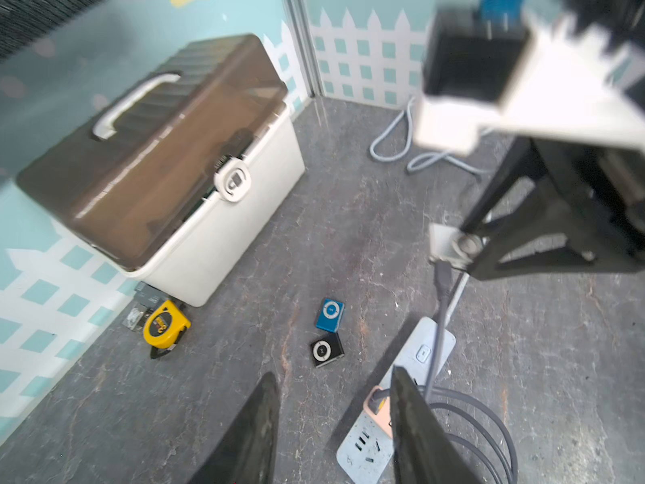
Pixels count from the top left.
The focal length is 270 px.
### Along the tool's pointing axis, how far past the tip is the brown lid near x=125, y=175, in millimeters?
216 millimeters

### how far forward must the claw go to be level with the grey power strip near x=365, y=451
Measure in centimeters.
8.9 centimeters

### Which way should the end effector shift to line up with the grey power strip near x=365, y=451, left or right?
right

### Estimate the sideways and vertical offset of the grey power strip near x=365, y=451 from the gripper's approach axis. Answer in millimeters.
35 millimeters right, 219 millimeters down

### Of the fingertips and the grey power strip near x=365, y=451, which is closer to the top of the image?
the fingertips

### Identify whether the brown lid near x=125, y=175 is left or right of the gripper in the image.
left

